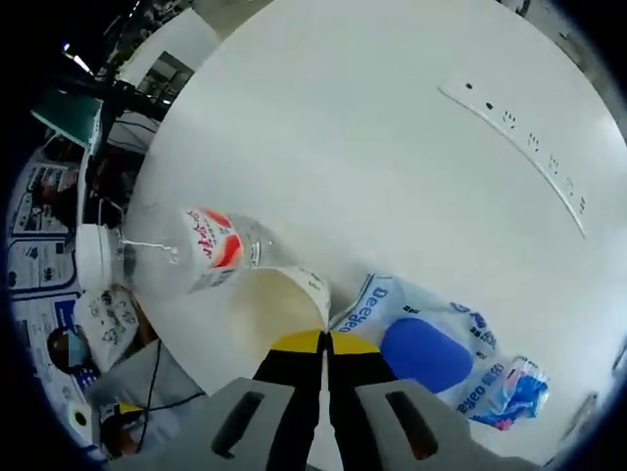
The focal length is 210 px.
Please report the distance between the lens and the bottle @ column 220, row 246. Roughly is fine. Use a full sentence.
The bottle @ column 220, row 246 appears at a camera distance of 12 cm.
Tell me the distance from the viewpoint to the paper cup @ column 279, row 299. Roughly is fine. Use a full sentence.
The z-distance from the camera to the paper cup @ column 279, row 299 is 11 cm.
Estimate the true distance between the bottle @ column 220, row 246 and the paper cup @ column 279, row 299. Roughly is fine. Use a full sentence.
The estimated distance from the paper cup @ column 279, row 299 to the bottle @ column 220, row 246 is 5 cm.
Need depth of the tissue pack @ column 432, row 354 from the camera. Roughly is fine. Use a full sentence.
The range from the camera to the tissue pack @ column 432, row 354 is 15 cm.
